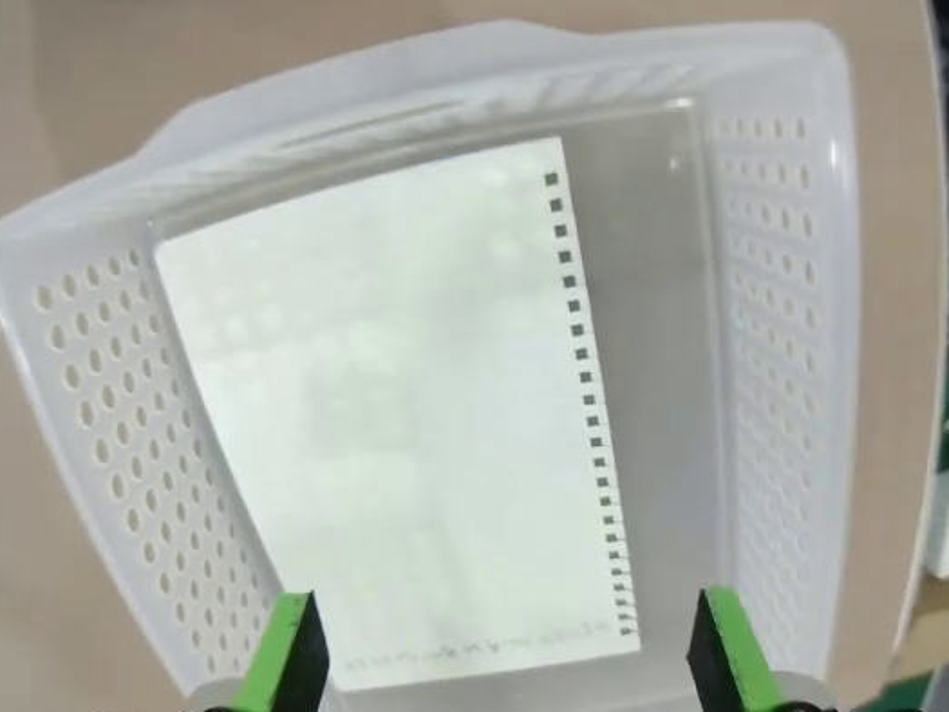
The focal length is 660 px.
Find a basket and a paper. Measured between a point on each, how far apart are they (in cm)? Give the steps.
Basket: pixel (89, 351), depth ~ 16.1 cm
Paper: pixel (396, 423), depth ~ 22.7 cm
Gap in the image plane ~ 8.5 cm
Depth gap = 22.7 - 16.1 = 6.6 cm
Total distance = sqrt(gap in the image plane**2 + depth gap**2) = sqrt(8.5**2 + 6.6**2) = 10.8 cm
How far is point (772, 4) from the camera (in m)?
0.173
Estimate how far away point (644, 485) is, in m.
0.244
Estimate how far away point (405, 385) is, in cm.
22.2
